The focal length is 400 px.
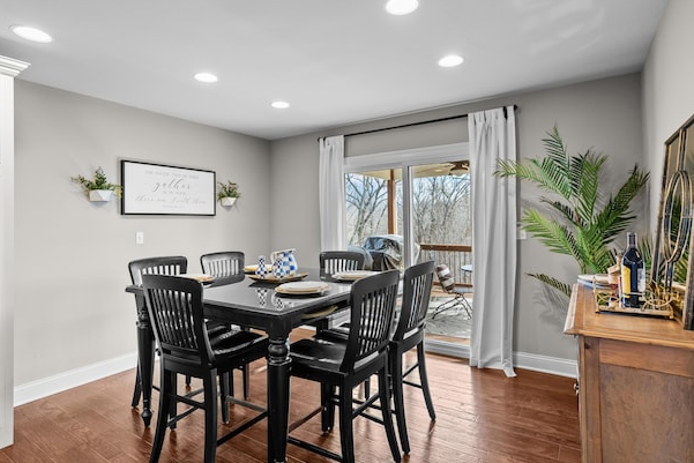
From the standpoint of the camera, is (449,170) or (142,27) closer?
(142,27)

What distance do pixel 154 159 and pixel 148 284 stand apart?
2.24m

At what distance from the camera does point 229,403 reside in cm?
285

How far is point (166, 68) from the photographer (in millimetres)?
2792

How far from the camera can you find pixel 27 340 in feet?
9.85

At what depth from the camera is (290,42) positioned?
242 centimetres

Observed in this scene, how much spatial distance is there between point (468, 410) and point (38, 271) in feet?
10.9

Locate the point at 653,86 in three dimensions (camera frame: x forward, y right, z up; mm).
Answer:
(2540, 1958, 932)

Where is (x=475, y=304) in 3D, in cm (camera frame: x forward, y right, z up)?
(361, 116, -65)

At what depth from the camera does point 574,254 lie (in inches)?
117

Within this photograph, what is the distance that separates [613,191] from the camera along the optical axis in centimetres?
309

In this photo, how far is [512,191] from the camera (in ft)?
11.3

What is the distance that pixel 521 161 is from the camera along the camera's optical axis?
3447 mm

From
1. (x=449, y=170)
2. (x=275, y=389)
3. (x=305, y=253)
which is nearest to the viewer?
(x=275, y=389)

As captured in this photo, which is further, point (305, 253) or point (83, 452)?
point (305, 253)

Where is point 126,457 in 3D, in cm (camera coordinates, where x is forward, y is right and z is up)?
(222, -122, -125)

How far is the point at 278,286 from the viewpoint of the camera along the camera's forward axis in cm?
232

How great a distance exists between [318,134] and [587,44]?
289cm

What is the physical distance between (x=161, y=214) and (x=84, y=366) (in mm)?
1451

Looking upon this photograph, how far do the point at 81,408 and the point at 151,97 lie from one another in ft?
8.12

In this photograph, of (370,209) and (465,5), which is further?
(370,209)

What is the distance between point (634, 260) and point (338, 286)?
58.5 inches

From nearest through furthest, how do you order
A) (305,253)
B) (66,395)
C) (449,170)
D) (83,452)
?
1. (83,452)
2. (66,395)
3. (449,170)
4. (305,253)
